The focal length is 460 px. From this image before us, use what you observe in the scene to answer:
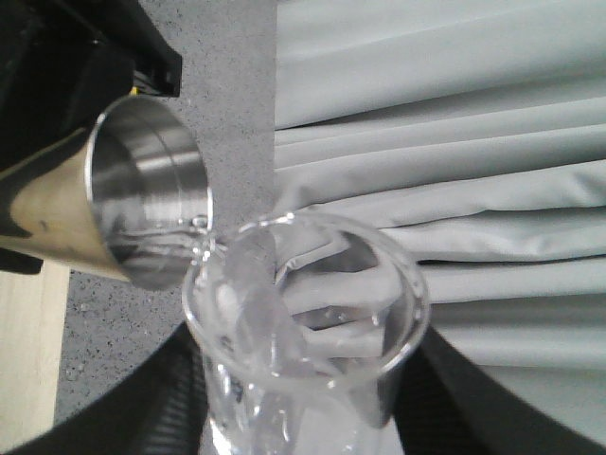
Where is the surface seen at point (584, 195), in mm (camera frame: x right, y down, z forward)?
(276, -21, 464)

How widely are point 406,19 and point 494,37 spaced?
112 mm

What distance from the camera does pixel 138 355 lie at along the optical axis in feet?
1.119

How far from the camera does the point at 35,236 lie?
102 millimetres

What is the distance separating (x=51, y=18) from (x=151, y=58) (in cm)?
6.2

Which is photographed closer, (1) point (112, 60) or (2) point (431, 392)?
(2) point (431, 392)

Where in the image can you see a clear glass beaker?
(303,322)

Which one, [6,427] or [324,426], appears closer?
[324,426]

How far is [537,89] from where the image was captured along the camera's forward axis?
1.769 ft

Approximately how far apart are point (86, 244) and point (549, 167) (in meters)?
0.501

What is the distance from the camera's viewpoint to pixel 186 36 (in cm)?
42.6

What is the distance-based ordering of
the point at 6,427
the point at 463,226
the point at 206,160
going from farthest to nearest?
the point at 463,226 → the point at 206,160 → the point at 6,427

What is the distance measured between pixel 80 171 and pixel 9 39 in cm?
4.8

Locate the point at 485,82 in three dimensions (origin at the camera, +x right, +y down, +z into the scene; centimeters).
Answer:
(20.9, -15.7, 54.6)

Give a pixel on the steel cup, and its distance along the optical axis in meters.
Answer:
(142, 191), 0.124 meters

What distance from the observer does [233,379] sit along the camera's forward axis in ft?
0.272

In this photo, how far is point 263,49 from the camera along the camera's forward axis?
1.946ft

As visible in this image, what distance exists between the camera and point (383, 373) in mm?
86

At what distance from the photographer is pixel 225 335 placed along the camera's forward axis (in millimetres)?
104
